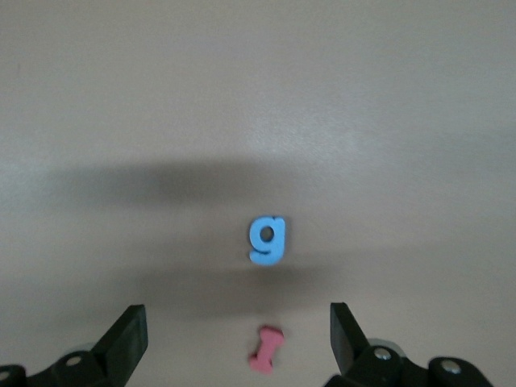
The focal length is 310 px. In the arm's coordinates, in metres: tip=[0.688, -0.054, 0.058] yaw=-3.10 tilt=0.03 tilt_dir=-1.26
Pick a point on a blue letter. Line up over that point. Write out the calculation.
Blue letter: pixel (268, 253)
Where the gripper would land: (244, 271)
Gap right in the picture ≈ 0.017 m
Gap up in the picture ≈ 0.014 m
Picture right, in the arm's axes = (cos(yaw), sin(yaw)) = (cos(-3.10), sin(-3.10)) = (-0.999, -0.042)
Picture up, in the arm's axes = (-sin(yaw), cos(yaw)) = (0.042, -0.999)
Move = gap right × picture right + gap up × picture up = 0.017 × (-0.999, -0.042) + 0.014 × (0.042, -0.999) = (-0.016, -0.015) m
New position = tip + move = (0.688, -0.054) + (-0.016, -0.015) = (0.672, -0.069) m
Distance to move = √((-0.016)² + (-0.015)²) = 0.022 m
Lined up before moving (within 0.02 m)? 0.022 ≥ 0.02, so no
